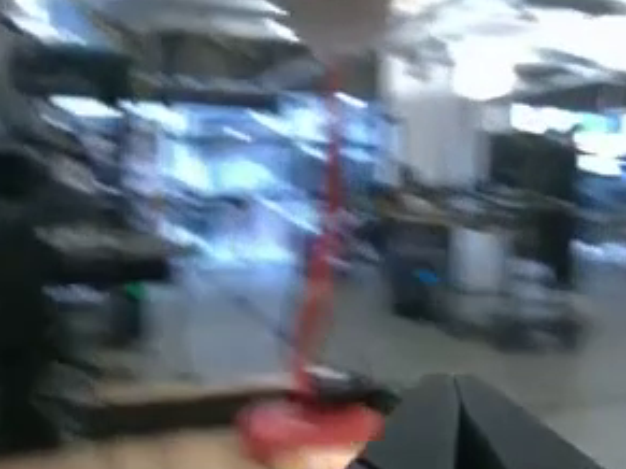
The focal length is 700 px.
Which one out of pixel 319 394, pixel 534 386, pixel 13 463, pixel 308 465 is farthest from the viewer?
pixel 534 386

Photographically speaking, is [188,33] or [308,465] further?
[188,33]

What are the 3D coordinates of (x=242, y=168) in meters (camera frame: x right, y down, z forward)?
(-0.399, -0.378, 4.214)

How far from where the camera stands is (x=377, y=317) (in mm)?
4426

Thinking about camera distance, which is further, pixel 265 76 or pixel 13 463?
pixel 265 76

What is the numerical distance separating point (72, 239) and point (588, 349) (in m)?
3.78

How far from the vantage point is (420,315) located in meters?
4.24

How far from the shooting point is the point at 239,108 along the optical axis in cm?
420.4

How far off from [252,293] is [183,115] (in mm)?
1098

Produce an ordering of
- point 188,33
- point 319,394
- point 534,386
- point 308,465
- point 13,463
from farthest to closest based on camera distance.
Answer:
1. point 188,33
2. point 534,386
3. point 319,394
4. point 13,463
5. point 308,465

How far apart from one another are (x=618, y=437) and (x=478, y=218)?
1796 millimetres

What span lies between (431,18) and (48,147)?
390.2cm

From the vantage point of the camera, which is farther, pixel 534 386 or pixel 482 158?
pixel 482 158

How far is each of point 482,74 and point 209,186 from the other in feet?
5.84

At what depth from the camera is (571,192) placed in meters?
4.05

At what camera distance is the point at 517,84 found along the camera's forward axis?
13.851 ft

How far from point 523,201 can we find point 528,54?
90.3cm

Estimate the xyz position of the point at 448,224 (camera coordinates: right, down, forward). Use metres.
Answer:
(0.830, -0.056, 4.176)

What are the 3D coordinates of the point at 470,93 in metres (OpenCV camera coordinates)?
(0.977, -0.864, 4.269)

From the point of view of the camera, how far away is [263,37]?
4220 mm

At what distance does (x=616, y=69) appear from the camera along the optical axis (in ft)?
13.48

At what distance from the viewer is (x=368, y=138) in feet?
14.11

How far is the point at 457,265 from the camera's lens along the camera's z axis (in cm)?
416.3
